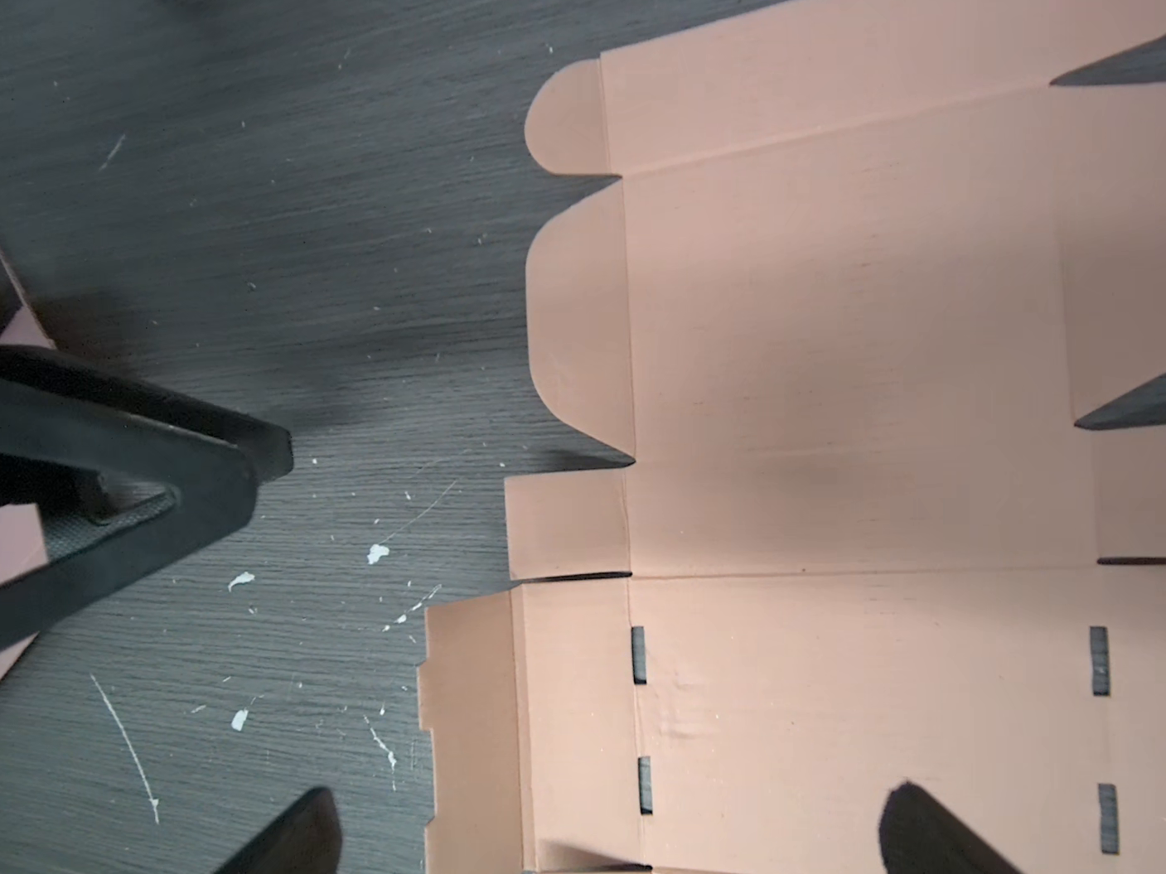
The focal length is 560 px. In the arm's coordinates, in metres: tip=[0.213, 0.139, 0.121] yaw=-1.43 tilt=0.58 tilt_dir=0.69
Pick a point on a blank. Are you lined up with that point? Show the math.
Blank: pixel (847, 382)
Going straight down, the gripper lands at: (710, 652)
Offset right in the image: about 0.047 m
Offset up in the image: about 0.088 m
Image right, in the arm's axes = (cos(yaw), sin(yaw)) = (cos(-1.43), sin(-1.43)) = (0.140, -0.990)
Image up, in the arm's axes = (-sin(yaw), cos(yaw)) = (0.990, 0.140)
Move = offset right * image right + offset up * image up = 0.047 * (0.140, -0.990) + 0.088 * (0.990, 0.140) = (0.094, -0.034) m
Target = tip + move = (0.213, 0.139) + (0.094, -0.034) = (0.307, 0.105) m
Length of the move = sqrt(0.094^2 + (-0.034)^2) = 0.100 m
Lined up (within 0.02 m)? 0.100 >= 0.02, so no
